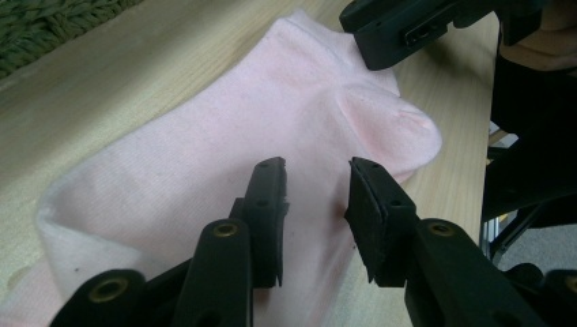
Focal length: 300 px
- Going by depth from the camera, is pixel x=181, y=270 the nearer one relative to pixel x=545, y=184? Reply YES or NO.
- YES.
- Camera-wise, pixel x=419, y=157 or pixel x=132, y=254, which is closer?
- Pixel x=132, y=254.
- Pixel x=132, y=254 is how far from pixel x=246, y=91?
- Approximately 78mm.
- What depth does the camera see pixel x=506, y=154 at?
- Approximately 323mm.
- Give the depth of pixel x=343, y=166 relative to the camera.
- Approximately 110mm.
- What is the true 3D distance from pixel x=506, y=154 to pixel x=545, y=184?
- Approximately 45mm.
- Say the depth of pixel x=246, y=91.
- Approximately 127mm.
